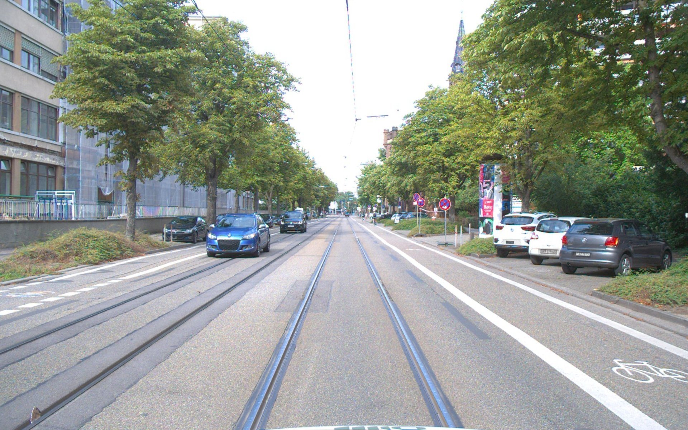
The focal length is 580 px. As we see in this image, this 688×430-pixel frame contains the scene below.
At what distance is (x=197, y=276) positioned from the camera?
44.9 ft

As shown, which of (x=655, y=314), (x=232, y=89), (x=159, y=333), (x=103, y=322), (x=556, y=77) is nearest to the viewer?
(x=159, y=333)

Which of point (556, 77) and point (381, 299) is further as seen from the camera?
point (556, 77)

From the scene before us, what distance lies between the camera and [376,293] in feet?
36.7

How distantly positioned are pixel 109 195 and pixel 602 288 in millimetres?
45448

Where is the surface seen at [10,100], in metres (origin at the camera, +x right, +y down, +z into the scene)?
(-22.38, -7.02, 38.20)

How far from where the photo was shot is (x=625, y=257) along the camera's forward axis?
568 inches

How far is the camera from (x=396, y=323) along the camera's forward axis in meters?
8.22

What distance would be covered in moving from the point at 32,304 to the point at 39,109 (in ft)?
120

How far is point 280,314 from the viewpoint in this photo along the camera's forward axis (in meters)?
8.64

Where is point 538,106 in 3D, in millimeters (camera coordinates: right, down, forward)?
(7821, -4135, 23924)

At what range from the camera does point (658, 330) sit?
322 inches

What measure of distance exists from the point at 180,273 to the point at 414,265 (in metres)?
6.91

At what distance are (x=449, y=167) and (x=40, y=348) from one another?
36.8 metres

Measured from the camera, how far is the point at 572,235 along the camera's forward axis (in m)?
15.1

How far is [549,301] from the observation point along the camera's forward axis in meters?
10.8

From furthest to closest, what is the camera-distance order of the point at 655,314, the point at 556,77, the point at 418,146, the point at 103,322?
the point at 418,146 > the point at 556,77 > the point at 655,314 > the point at 103,322

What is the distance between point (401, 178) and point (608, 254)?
5554 centimetres

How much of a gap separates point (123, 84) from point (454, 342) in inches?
728

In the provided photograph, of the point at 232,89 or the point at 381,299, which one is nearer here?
the point at 381,299

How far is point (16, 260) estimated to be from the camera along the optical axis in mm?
16726

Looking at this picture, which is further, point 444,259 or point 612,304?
point 444,259

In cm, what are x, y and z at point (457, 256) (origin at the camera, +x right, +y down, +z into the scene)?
(421, 166, 2267)
